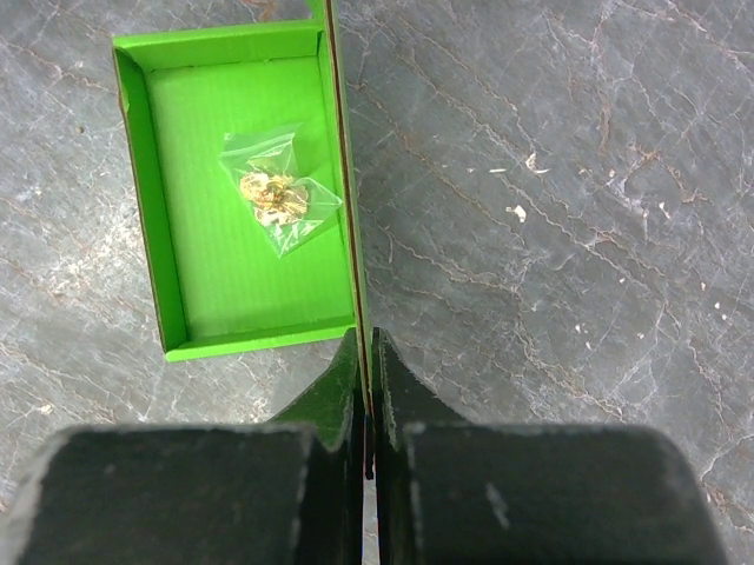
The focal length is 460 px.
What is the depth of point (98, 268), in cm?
20.0
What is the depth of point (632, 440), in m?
0.033
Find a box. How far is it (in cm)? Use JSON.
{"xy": [197, 85], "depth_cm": 19.6}
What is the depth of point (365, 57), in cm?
20.8
